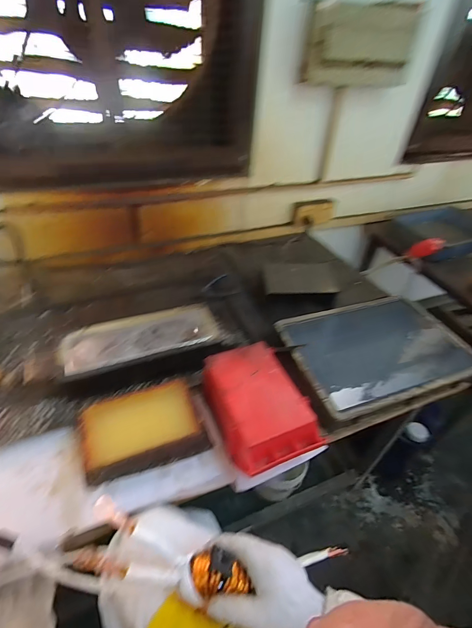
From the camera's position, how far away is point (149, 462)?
1.927 ft

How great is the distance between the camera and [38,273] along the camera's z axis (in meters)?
1.01

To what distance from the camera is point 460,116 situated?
1539 mm

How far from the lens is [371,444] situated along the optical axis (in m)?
1.33

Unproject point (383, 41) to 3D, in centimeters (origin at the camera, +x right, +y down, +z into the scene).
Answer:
(43.0, -79.3, 95.5)

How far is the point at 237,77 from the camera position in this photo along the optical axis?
3.057ft

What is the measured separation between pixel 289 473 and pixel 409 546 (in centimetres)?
55.0

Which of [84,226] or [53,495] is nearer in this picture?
[53,495]

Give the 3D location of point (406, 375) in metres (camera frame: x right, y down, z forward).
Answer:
(0.481, 0.174, 0.924)

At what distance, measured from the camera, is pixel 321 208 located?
1.27 metres

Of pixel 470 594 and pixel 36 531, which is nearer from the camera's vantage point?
pixel 36 531

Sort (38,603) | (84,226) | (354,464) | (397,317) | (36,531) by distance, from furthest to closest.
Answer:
(354,464), (84,226), (397,317), (36,531), (38,603)

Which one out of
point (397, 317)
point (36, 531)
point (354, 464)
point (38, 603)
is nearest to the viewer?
point (38, 603)

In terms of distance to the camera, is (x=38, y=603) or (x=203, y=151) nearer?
(x=38, y=603)

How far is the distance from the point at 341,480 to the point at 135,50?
1740 millimetres

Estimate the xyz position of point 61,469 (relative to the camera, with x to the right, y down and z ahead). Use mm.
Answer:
(-313, 279, 589)

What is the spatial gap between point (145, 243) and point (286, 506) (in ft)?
3.65

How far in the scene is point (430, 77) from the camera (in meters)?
1.11

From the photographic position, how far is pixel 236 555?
0.40 m

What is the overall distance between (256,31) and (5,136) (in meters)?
0.72

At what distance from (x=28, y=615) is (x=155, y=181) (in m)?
1.02

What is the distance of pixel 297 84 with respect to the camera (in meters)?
0.99

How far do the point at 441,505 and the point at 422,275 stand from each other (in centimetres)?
96.9
